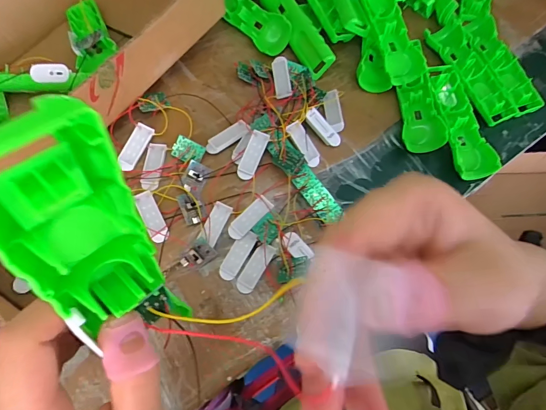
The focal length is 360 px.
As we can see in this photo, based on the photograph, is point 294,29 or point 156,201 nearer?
point 156,201

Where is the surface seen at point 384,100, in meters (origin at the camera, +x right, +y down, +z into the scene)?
(0.148, -0.140, 0.484)

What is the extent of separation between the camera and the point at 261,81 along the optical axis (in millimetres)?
476

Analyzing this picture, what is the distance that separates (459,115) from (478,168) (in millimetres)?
71

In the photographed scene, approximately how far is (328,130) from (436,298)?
0.370 metres

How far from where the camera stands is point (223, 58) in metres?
0.502

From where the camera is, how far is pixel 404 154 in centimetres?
46.7

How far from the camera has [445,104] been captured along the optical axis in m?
0.483

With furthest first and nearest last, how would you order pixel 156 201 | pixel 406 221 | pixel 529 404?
pixel 156 201, pixel 529 404, pixel 406 221

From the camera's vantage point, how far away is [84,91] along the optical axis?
36.8 cm

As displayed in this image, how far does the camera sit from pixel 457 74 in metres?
0.478

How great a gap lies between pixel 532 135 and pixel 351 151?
244mm

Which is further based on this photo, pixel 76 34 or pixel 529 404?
pixel 76 34

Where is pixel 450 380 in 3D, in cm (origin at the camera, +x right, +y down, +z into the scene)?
(11.3, 11.2, 23.0)

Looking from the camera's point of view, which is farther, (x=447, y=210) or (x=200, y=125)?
(x=200, y=125)

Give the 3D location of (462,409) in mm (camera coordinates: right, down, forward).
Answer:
(231, 249, 441)

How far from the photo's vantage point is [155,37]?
0.405m

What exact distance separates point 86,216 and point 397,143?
1.366ft

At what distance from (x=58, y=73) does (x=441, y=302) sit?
1.478 feet

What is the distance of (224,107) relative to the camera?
0.459 metres

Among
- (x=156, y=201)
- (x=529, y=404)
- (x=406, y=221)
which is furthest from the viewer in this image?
(x=156, y=201)

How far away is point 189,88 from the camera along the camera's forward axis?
468mm
